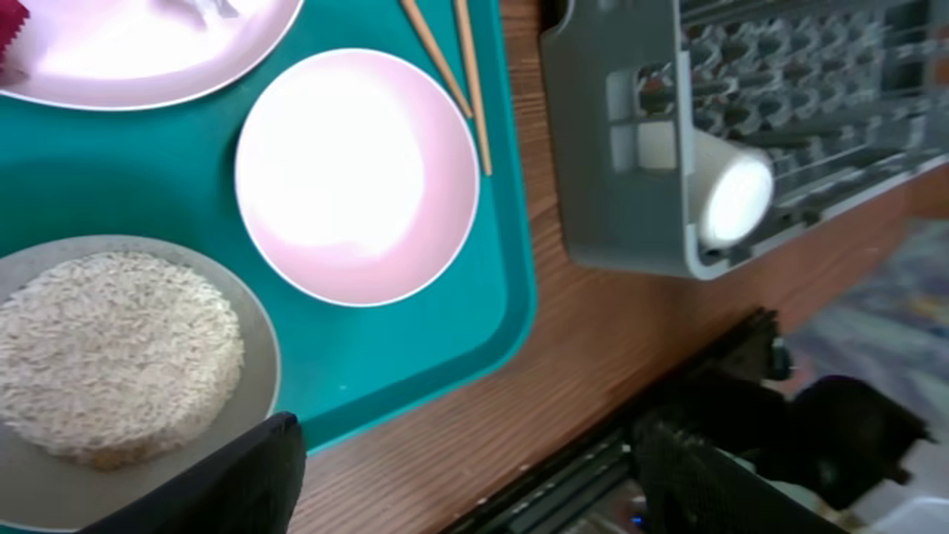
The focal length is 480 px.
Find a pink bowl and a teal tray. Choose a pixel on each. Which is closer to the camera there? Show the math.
Pink bowl: pixel (361, 175), depth ≈ 26.5 cm
Teal tray: pixel (107, 172), depth ≈ 21.3 cm
Depths: 21.3 < 26.5
Closer: teal tray
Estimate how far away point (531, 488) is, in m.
0.371
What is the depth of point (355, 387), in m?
0.293
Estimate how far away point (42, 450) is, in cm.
20.8
